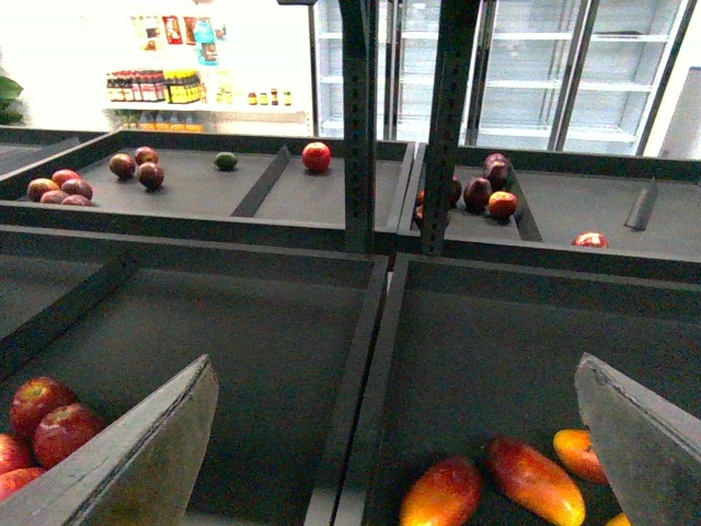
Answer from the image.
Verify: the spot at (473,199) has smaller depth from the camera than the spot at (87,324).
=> no
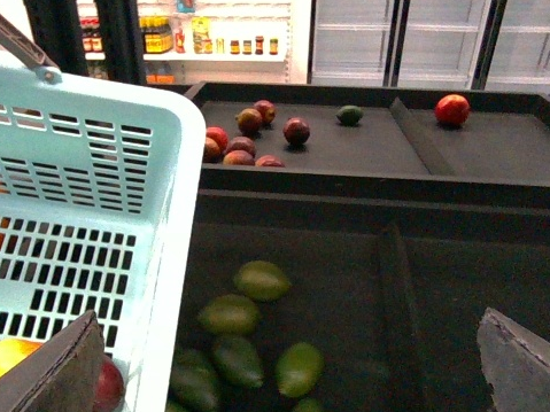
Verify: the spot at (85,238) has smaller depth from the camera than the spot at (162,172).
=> no
